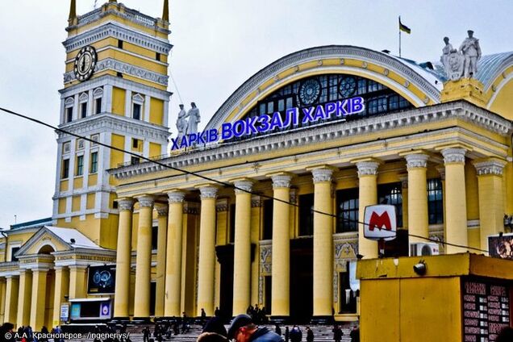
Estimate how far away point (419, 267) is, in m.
15.59
